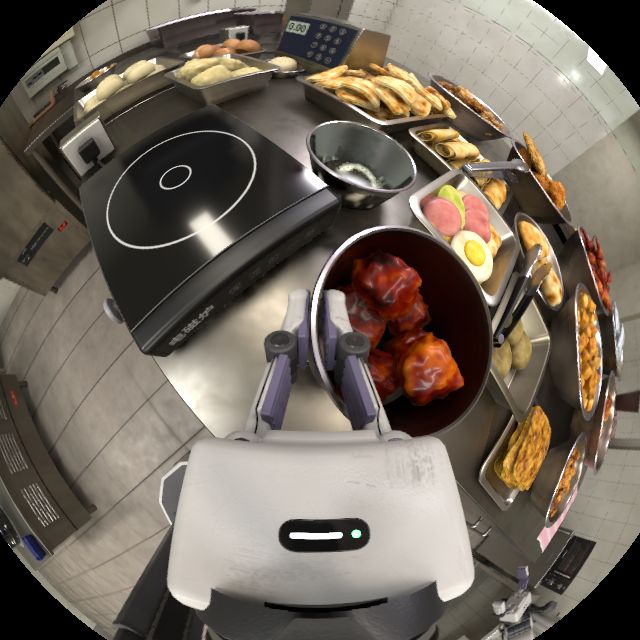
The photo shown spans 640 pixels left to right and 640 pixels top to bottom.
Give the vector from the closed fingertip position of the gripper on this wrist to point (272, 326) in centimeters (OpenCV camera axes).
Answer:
(-4.7, 0.7, 10.2)

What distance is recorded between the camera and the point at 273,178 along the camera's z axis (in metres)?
0.202

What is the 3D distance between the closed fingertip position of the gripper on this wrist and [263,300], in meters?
0.122

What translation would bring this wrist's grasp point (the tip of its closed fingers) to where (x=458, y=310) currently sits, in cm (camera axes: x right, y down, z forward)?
(11.9, -0.8, 3.5)

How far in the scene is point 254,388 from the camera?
222 millimetres

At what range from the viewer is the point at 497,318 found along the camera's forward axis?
0.238 meters

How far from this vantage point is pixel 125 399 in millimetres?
891

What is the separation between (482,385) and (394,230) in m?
0.125

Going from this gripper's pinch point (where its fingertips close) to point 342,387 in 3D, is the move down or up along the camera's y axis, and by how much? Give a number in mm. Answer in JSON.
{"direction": "down", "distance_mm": 32}

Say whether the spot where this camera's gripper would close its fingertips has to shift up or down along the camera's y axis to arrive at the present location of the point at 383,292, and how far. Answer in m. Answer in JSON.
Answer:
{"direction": "up", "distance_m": 0.018}

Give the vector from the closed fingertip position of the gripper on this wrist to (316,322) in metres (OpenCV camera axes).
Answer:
(0.000, 0.002, -0.020)

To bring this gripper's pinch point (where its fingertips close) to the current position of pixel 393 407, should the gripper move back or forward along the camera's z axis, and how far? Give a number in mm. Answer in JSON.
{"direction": "forward", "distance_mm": 48}

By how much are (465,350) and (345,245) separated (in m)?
0.130

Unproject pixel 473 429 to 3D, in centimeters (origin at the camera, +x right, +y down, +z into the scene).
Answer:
(22.6, 16.1, 26.2)

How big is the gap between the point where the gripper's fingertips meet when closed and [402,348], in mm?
70

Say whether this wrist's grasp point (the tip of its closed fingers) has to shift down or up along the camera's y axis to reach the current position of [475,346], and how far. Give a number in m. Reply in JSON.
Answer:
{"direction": "down", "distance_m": 0.021}

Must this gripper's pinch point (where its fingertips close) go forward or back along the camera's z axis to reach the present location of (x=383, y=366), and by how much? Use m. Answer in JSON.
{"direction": "forward", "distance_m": 0.026}

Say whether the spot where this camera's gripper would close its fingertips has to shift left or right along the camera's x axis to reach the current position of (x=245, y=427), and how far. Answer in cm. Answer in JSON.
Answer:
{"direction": "left", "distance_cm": 2.5}

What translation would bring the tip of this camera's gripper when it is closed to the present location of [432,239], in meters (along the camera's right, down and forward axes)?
(0.083, -0.057, 0.009)

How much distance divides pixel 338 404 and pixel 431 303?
0.464 feet
